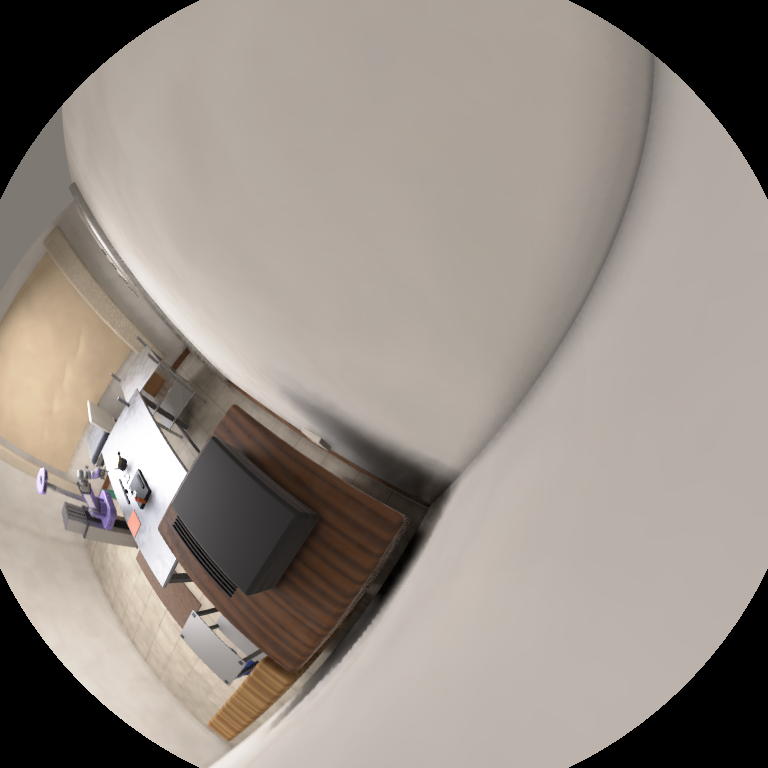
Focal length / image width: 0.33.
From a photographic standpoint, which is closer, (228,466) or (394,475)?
(228,466)

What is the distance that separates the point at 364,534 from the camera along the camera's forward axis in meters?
0.544

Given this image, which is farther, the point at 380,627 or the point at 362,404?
the point at 362,404

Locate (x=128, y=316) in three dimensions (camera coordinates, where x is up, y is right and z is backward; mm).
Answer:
(801, -3031, -1888)

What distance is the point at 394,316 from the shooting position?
0.240 meters

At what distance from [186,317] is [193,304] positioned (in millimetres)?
453

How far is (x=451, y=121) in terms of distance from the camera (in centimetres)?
7.7

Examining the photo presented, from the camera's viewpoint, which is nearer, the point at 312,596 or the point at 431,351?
the point at 431,351

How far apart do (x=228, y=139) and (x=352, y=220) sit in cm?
15.6

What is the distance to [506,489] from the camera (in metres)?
0.151

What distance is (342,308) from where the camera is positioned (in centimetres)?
27.4

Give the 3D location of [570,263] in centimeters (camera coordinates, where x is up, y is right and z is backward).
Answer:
(6.9, 10.6, -10.8)

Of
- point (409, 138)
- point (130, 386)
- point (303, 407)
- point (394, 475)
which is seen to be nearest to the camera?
point (409, 138)

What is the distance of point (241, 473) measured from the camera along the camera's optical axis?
1.705ft

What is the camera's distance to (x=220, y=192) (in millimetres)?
189

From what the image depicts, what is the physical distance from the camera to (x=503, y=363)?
0.210 m

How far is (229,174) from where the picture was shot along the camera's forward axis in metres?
0.162

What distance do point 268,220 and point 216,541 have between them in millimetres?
646

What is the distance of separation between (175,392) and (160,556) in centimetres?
195.1

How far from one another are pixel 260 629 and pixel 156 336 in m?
3.487

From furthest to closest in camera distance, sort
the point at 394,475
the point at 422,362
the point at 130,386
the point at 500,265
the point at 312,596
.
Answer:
the point at 130,386
the point at 394,475
the point at 312,596
the point at 422,362
the point at 500,265

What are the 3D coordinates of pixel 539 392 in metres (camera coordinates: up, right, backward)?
(-0.007, 0.122, -0.176)

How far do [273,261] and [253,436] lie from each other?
0.608 metres
